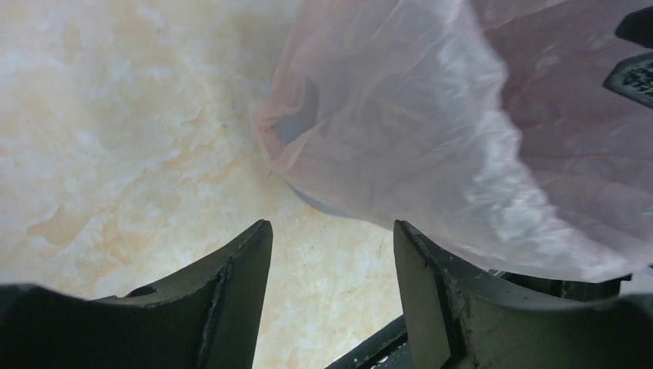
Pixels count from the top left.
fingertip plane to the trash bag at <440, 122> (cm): 1.9
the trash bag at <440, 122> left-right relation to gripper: right
